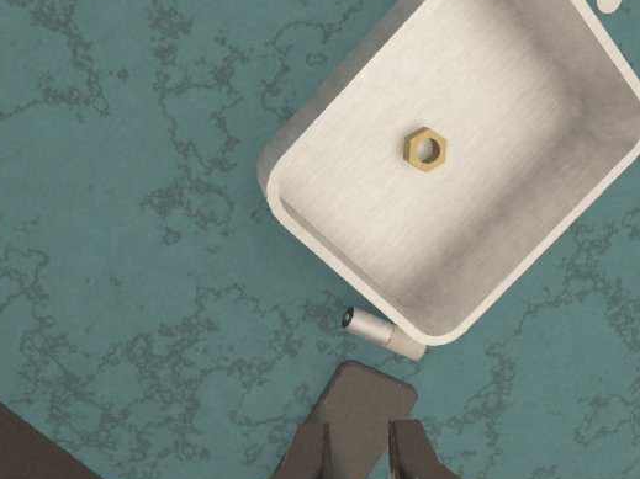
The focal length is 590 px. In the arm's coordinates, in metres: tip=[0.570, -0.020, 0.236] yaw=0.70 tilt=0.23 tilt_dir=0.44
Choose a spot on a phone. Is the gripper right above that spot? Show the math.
Phone: pixel (358, 424)
Spot straight below the gripper: (256, 195)
Error right in the picture ≈ 0.063 m
Error up in the picture ≈ -0.185 m
Picture right, in the arm's axes = (cos(yaw), sin(yaw)) = (cos(0.70), sin(0.70)) = (0.765, 0.644)
Picture up, in the arm's axes = (-sin(yaw), cos(yaw)) = (-0.644, 0.765)
Move = error right × picture right + error up × picture up = 0.063 × (0.765, 0.644) + (-0.185) × (-0.644, 0.765) = (0.167, -0.101) m
Goal = tip + move = (0.570, -0.020) + (0.167, -0.101) = (0.737, -0.121) m
Length of the move = √(0.167² + (-0.101)²) = 0.195 m
Lined up (within 0.02 m)? 0.195 ≥ 0.02, so no
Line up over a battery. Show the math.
Battery: pixel (381, 333)
Spot straight below the gripper: (256, 195)
Error right in the picture ≈ 0.081 m
Error up in the picture ≈ -0.105 m
Picture right, in the arm's axes = (cos(yaw), sin(yaw)) = (cos(0.70), sin(0.70)) = (0.765, 0.644)
Picture up, in the arm's axes = (-sin(yaw), cos(yaw)) = (-0.644, 0.765)
Move = error right × picture right + error up × picture up = 0.081 × (0.765, 0.644) + (-0.105) × (-0.644, 0.765) = (0.130, -0.028) m
Goal = tip + move = (0.570, -0.020) + (0.130, -0.028) = (0.700, -0.048) m
Length of the move = √(0.130² + (-0.028)²) = 0.133 m
Lined up before the move (within 0.02 m)? 0.133 ≥ 0.02, so no
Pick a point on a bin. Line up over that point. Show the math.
Bin: pixel (500, 120)
Spot straight below the gripper: (256, 195)
Error right in the picture ≈ 0.173 m
Error up in the picture ≈ 0.041 m
Picture right, in the arm's axes = (cos(yaw), sin(yaw)) = (cos(0.70), sin(0.70)) = (0.765, 0.644)
Picture up, in the arm's axes = (-sin(yaw), cos(yaw)) = (-0.644, 0.765)
Move = error right × picture right + error up × picture up = 0.173 × (0.765, 0.644) + 0.041 × (-0.644, 0.765) = (0.106, 0.143) m
Goal = tip + move = (0.570, -0.020) + (0.106, 0.143) = (0.676, 0.123) m
Length of the move = √(0.106² + 0.143²) = 0.178 m
Lined up before the move (within 0.02 m)? 0.178 ≥ 0.02, so no
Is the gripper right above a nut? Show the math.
Nut: pixel (435, 154)
Spot straight below the gripper: (256, 195)
Error right in the picture ≈ 0.122 m
Error up in the picture ≈ 0.021 m
Picture right, in the arm's axes = (cos(yaw), sin(yaw)) = (cos(0.70), sin(0.70)) = (0.765, 0.644)
Picture up, in the arm's axes = (-sin(yaw), cos(yaw)) = (-0.644, 0.765)
Move = error right × picture right + error up × picture up = 0.122 × (0.765, 0.644) + 0.021 × (-0.644, 0.765) = (0.080, 0.095) m
Goal = tip + move = (0.570, -0.020) + (0.080, 0.095) = (0.650, 0.075) m
Length of the move = √(0.080² + 0.095²) = 0.124 m
Lined up (within 0.02 m)? 0.124 ≥ 0.02, so no
